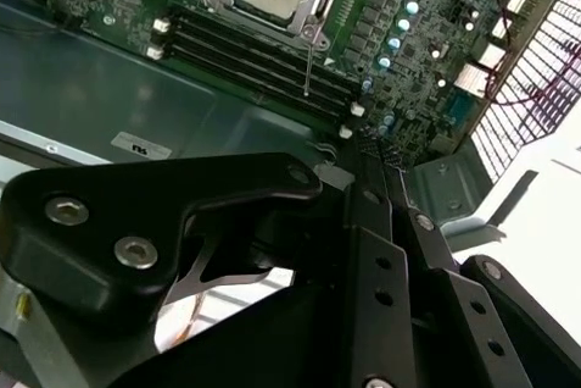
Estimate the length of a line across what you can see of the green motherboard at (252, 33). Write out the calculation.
True size ~ 28.4 cm
Edge pixels: (89, 33), (490, 33)
Size in the image = 490 - 89 = 401 px
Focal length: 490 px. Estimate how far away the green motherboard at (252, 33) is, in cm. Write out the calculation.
Distance = focal length * true size / size in the image = 490 * 28.4 / 401 = 34.7 cm
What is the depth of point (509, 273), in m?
0.119
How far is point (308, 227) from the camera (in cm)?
11.2
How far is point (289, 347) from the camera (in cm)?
7.5
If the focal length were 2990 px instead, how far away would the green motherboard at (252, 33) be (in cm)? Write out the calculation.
Distance = focal length * true size / size in the image = 2990 * 28.4 / 401 = 211.8 cm
